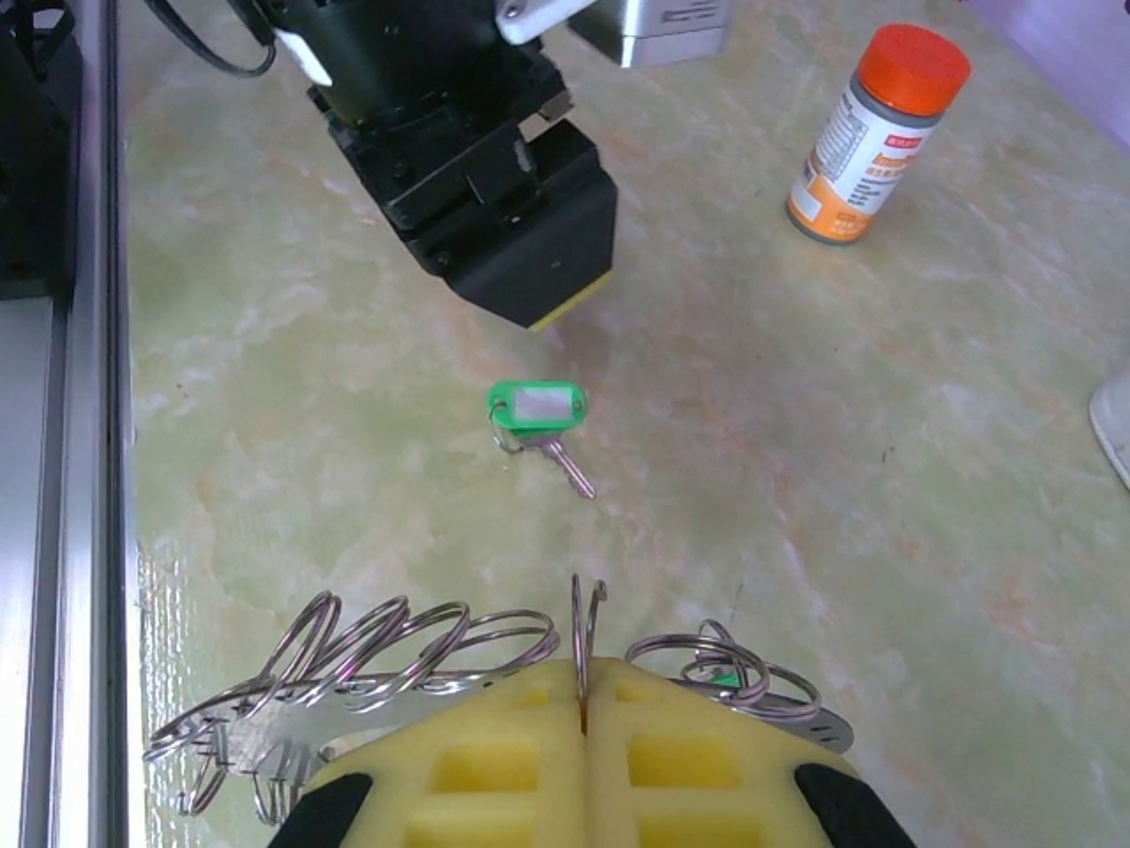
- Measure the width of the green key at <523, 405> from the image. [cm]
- 2.2 centimeters
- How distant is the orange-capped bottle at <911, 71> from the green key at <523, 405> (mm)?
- 251 millimeters
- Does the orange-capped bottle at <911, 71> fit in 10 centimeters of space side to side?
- yes
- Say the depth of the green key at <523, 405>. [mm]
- 303 millimeters
